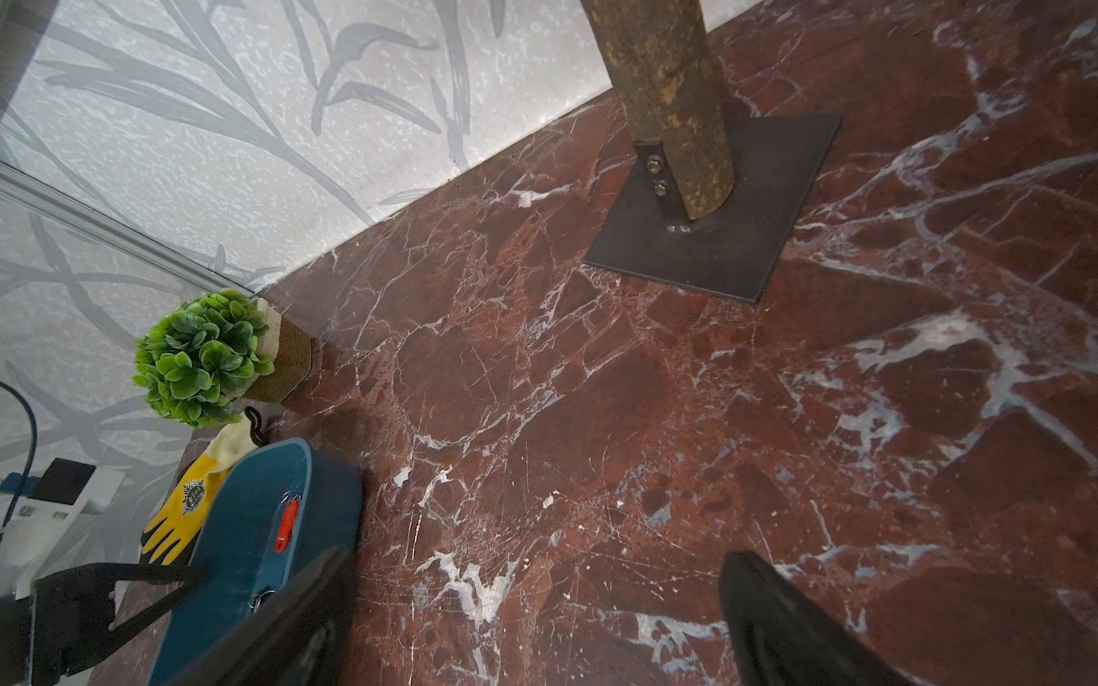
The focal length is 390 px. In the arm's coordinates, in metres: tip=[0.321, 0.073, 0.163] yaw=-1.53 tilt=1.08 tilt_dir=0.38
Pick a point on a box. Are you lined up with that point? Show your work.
Box: pixel (238, 535)
Going straight down, the gripper lands at: (690, 576)
Offset right in the picture ≈ -0.426 m
Offset up in the picture ≈ 0.033 m
Picture right, in the arm's axes = (cos(yaw), sin(yaw)) = (cos(-1.53), sin(-1.53)) = (0.041, -0.999)
Picture up, in the arm's axes = (-sin(yaw), cos(yaw)) = (0.999, 0.041)
Move = offset right * picture right + offset up * picture up = -0.426 * (0.041, -0.999) + 0.033 * (0.999, 0.041) = (0.016, 0.427) m
New position = tip + move = (0.321, 0.073) + (0.016, 0.427) = (0.337, 0.500) m
Length of the move = sqrt(0.016^2 + 0.427^2) = 0.427 m
Lined up (within 0.02 m)? 0.427 >= 0.02, so no
